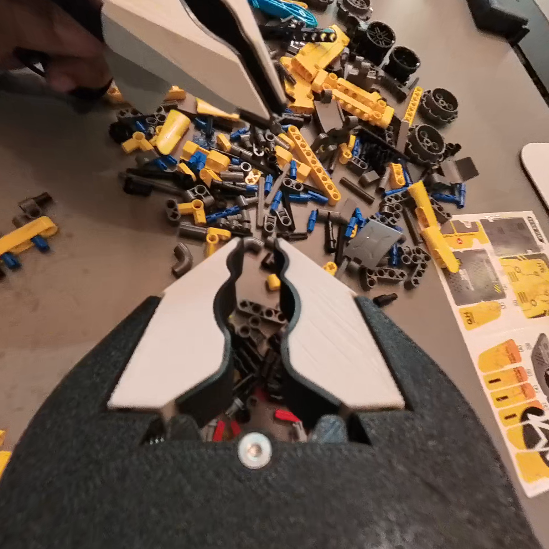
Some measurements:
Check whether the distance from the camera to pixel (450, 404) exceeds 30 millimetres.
Yep.
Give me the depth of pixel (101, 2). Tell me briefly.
86 millimetres, roughly.
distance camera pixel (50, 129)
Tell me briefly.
It's roughly 179 millimetres from the lens.
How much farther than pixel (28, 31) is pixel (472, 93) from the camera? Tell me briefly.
My estimate is 202 millimetres.
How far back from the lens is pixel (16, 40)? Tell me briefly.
Roughly 128 millimetres from the viewpoint.
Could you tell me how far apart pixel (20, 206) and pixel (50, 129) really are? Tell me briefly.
It's about 63 millimetres.
